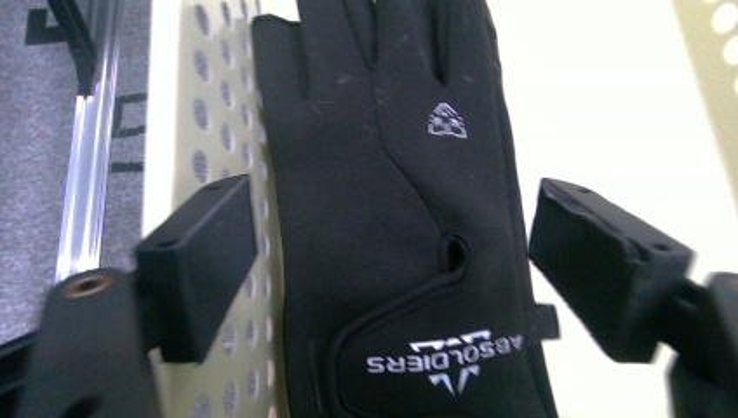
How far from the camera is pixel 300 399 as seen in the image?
114 mm

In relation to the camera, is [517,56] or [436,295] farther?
[517,56]

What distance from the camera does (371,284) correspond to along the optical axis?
121mm

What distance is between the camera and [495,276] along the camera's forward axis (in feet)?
0.41

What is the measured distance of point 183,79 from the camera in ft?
0.31

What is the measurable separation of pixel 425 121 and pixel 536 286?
7.4 cm

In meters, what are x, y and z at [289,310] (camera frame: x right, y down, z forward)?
(-0.027, 0.034, 0.126)

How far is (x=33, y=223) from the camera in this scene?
68.9cm

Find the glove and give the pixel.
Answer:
(409, 175)

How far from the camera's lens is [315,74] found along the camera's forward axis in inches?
5.44

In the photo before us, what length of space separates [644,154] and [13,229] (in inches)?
36.94

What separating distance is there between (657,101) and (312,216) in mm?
160

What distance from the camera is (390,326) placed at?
0.12 m

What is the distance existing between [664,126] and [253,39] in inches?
7.03

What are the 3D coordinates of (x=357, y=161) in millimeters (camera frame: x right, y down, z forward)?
(-4, -17, 131)

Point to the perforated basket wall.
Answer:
(216, 131)

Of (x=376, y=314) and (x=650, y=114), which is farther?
(x=650, y=114)

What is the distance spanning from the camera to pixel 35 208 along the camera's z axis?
694 millimetres

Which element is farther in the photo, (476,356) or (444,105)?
(444,105)
